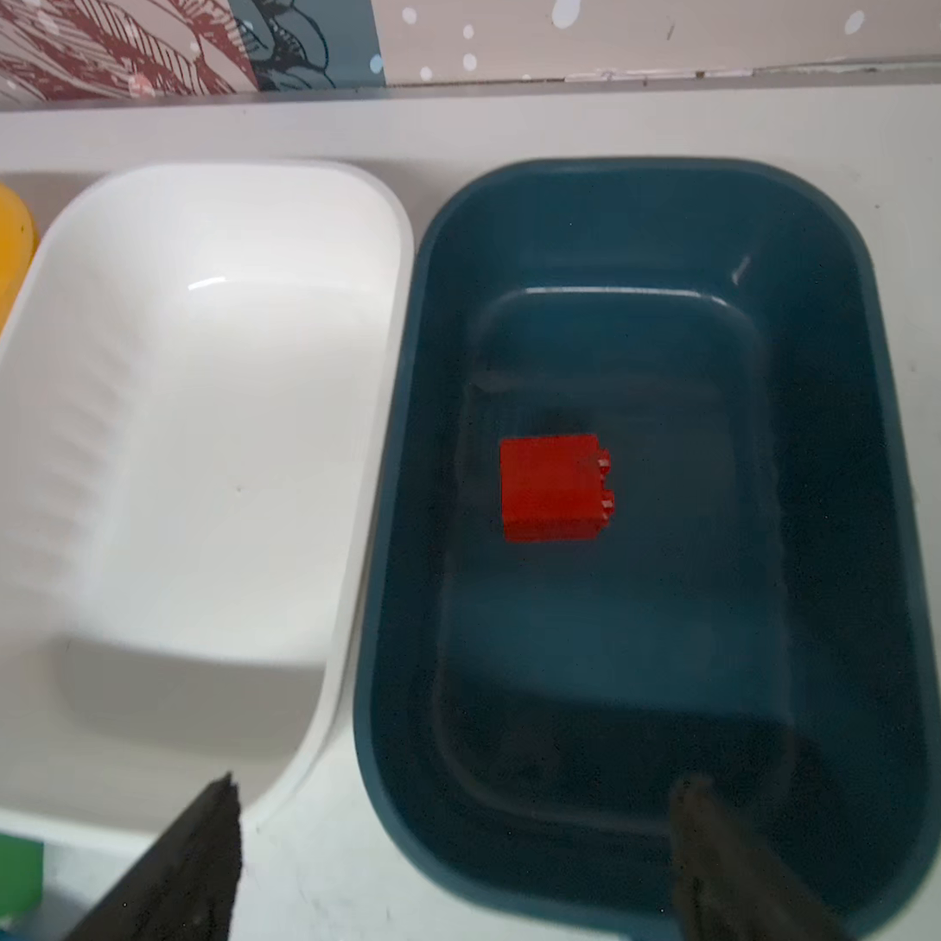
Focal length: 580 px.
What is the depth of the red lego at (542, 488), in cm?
21.8
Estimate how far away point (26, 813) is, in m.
0.17
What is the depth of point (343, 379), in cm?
28.2
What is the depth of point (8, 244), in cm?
28.9
